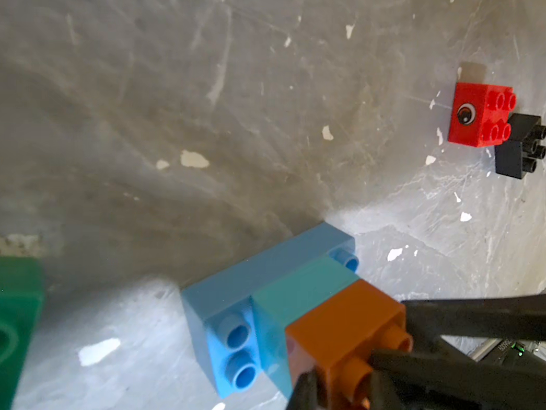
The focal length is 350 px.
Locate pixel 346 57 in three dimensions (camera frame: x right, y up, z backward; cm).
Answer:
(3.0, 5.5, -13.5)

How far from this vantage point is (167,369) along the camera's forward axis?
0.430 ft

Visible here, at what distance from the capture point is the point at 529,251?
1.095 feet

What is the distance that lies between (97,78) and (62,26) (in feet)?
0.039

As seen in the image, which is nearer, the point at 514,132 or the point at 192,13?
the point at 192,13

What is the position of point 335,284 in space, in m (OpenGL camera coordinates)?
(0.022, -0.025, -0.118)

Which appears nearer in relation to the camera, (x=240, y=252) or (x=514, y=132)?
(x=240, y=252)

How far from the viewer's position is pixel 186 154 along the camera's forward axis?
0.113 m

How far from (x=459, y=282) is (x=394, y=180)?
0.131m

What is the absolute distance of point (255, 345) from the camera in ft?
0.412

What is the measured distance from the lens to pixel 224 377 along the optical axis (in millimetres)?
123

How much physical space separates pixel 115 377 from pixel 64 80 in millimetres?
83

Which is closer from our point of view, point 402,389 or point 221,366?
point 402,389

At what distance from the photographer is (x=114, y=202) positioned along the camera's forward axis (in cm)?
10.7

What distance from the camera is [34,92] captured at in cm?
9.1

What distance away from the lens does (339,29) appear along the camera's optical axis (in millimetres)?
129

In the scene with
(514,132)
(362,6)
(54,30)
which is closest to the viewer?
(54,30)

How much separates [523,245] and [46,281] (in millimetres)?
373

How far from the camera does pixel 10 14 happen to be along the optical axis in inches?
3.36

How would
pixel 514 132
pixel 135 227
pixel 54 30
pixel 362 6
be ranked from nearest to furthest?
1. pixel 54 30
2. pixel 135 227
3. pixel 362 6
4. pixel 514 132

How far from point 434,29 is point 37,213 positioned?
0.559ft

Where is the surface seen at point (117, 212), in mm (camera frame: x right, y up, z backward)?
(-42, -2, -108)
